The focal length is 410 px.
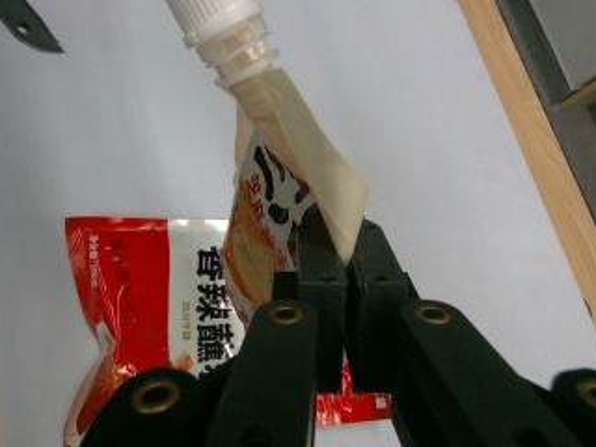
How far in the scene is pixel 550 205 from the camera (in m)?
0.448

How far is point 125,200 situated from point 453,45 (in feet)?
1.262

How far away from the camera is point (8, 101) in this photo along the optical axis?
300 millimetres

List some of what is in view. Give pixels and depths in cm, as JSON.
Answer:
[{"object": "pouch", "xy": [280, 177], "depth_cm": 11.5}]

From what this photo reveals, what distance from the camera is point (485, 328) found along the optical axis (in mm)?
358

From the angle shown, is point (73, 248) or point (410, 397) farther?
point (73, 248)

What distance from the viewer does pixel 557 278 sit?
39.6cm

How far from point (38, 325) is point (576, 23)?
162.0 centimetres

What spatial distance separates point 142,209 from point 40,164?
0.258ft

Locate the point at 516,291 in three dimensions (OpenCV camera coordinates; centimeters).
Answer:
(20.7, 6.4, 37.9)

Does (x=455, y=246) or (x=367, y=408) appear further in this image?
(x=455, y=246)

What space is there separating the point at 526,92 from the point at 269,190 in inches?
19.35

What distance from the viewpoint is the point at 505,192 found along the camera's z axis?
16.14 inches

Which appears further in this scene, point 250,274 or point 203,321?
point 203,321

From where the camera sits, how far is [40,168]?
293 mm

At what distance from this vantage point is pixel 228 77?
94mm

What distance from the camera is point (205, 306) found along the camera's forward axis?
0.291 meters

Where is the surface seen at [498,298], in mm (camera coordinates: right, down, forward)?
(185, 70, 371)
